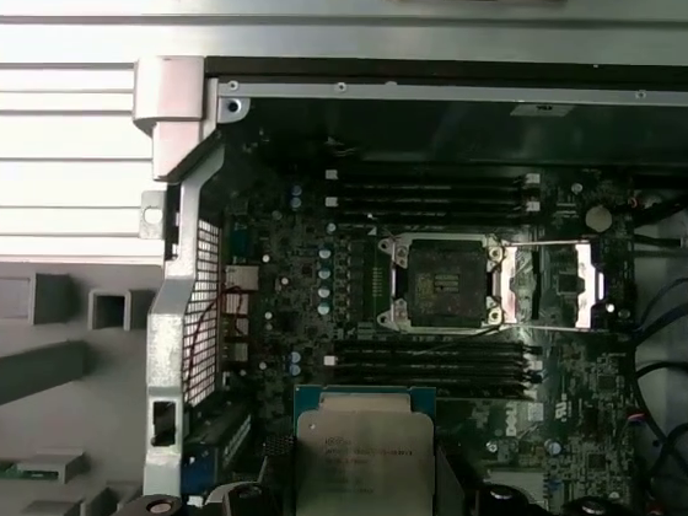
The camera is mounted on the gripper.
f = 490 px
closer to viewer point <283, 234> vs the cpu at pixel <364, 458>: The cpu at pixel <364, 458>
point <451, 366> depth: 36.5 centimeters
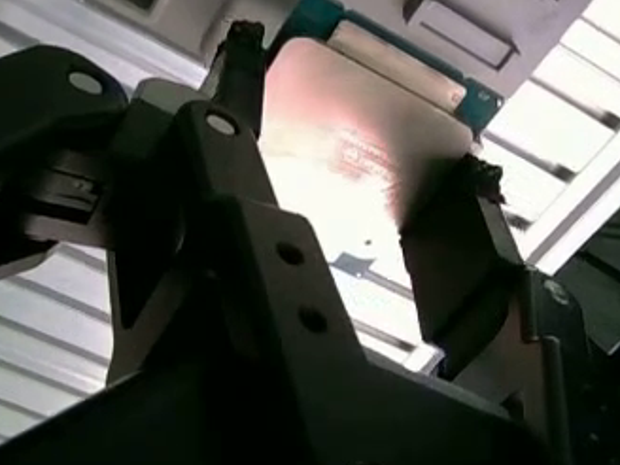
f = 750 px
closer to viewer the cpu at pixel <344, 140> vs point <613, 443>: Point <613, 443>
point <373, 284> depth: 48.1 centimeters
